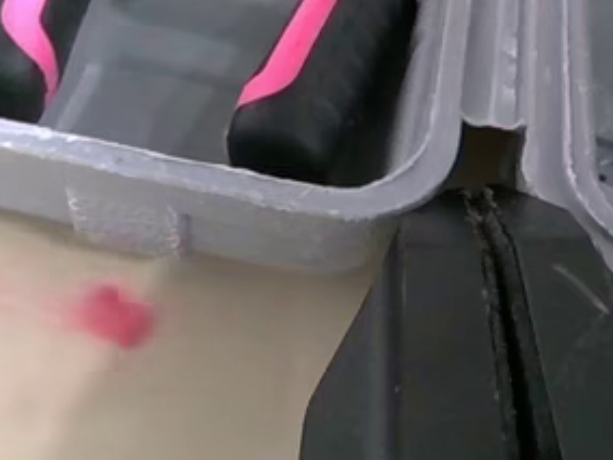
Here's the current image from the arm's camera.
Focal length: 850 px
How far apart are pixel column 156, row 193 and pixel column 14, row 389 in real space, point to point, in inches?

~1.2 inches

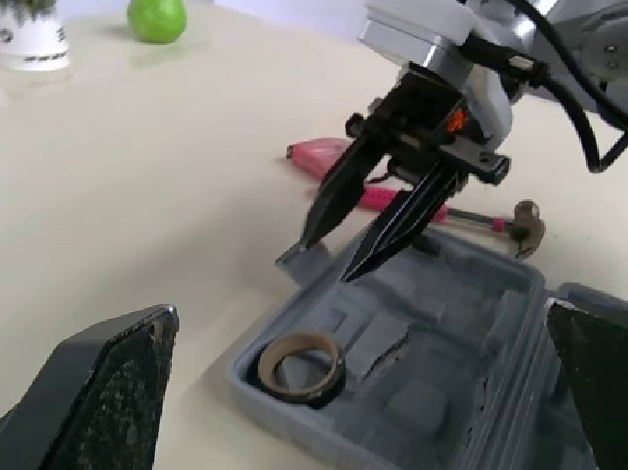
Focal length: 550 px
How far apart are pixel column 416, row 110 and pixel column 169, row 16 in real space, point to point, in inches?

~21.3 inches

